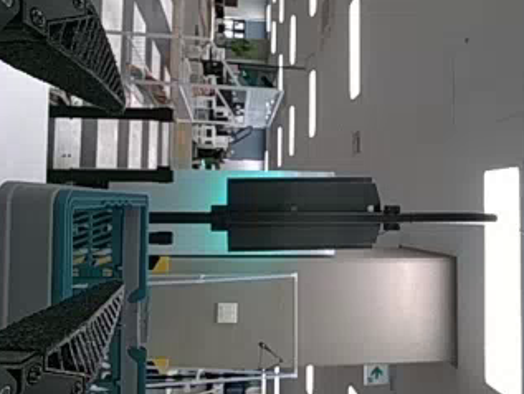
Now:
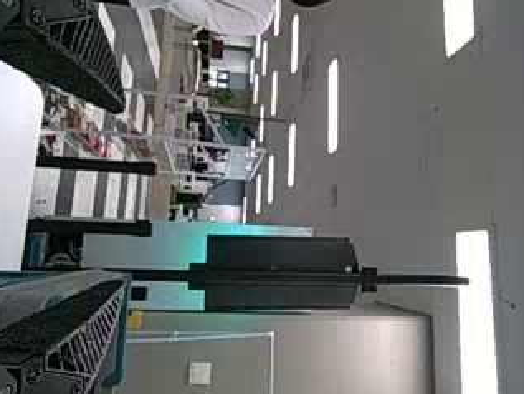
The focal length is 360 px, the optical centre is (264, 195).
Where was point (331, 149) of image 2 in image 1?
[353, 95]
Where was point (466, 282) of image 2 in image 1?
[494, 218]
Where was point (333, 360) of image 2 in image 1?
[356, 299]
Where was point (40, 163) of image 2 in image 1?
[58, 113]
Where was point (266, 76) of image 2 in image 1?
[284, 23]
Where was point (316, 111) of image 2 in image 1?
[337, 55]
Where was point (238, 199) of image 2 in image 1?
[260, 154]
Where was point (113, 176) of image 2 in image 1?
[134, 131]
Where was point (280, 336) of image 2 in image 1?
[303, 277]
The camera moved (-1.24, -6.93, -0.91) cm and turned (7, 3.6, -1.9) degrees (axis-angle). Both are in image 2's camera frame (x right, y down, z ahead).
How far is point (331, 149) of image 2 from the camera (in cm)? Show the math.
Match in image 1: (353, 95)
Lens distortion: small
Without the rotation = (353, 95) rotated by (-7, -3.6, 1.9) degrees = (330, 145)
Shift in y = 145 - 149 = -4 px, too small to triangulate
Estimated depth: about 457.8 cm
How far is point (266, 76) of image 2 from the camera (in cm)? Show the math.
Match in image 1: (284, 23)
Lens distortion: small
Without the rotation = (284, 23) rotated by (-7, -3.6, 1.9) degrees = (266, 75)
Shift in y = 75 - 76 = -1 px, too small to triangulate
Estimated depth: about 662.1 cm
